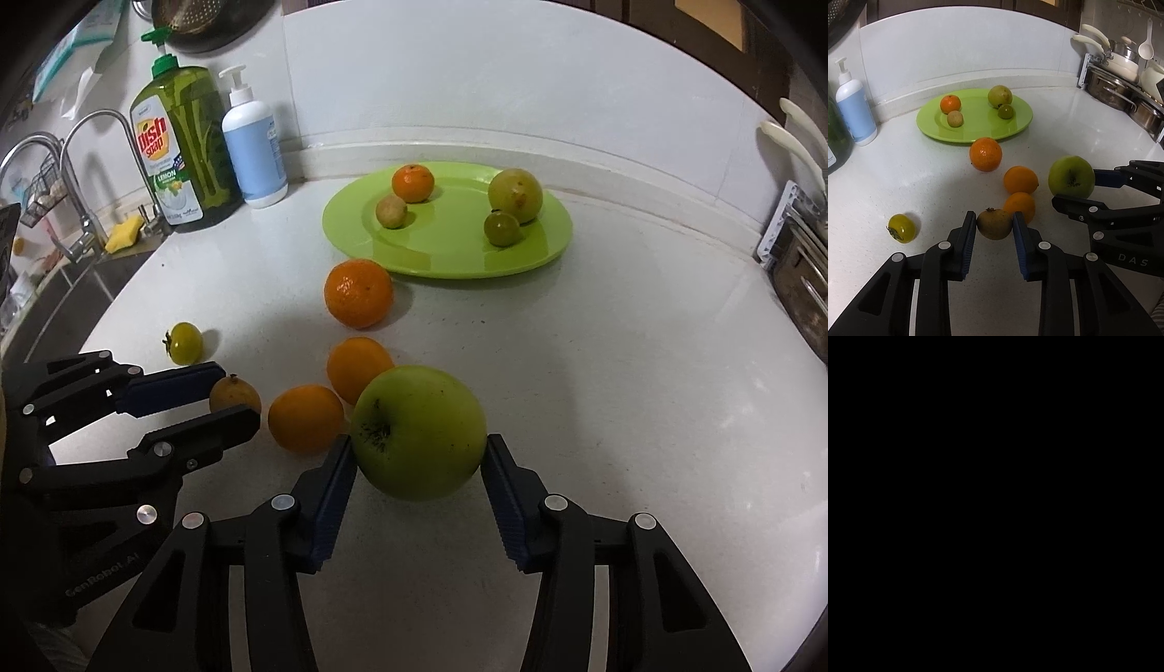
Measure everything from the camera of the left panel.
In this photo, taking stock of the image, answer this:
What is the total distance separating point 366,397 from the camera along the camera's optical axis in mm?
109

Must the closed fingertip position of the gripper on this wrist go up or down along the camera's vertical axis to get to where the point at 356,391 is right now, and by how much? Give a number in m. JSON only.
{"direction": "up", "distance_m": 0.020}

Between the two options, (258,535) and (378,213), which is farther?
(378,213)

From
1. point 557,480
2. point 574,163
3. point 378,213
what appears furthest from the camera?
point 574,163

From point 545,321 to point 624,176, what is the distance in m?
0.275

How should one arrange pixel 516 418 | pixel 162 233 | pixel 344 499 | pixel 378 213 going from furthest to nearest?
pixel 162 233 → pixel 378 213 → pixel 516 418 → pixel 344 499

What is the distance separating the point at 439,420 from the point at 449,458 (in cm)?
1.3

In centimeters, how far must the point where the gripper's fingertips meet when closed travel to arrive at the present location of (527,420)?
6.1

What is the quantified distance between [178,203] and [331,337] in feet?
1.009

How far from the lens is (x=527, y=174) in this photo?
0.228 m

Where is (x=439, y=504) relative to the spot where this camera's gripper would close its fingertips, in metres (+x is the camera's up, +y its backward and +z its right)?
(-0.030, -0.004, 0.008)

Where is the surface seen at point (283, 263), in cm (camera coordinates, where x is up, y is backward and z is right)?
(7.7, -24.6, -11.3)

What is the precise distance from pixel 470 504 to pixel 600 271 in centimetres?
21.2

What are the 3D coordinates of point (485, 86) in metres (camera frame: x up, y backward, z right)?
(0.298, -0.255, 0.074)

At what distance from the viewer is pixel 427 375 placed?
10.8 centimetres

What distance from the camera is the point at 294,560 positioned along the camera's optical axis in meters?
0.062

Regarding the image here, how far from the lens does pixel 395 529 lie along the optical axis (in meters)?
0.127

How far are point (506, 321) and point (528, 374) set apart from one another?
0.133ft

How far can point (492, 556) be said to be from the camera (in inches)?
4.59

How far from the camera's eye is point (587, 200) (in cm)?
31.4

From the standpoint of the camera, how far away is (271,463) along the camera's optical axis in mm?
145

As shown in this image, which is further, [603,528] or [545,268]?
[545,268]

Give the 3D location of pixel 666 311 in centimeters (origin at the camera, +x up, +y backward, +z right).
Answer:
(3.7, -20.3, 20.5)

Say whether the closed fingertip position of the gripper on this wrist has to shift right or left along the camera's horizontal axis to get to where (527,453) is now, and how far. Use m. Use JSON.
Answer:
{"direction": "right", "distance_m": 0.053}

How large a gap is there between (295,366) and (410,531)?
0.375 ft

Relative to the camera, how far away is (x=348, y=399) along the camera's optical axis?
0.497 feet
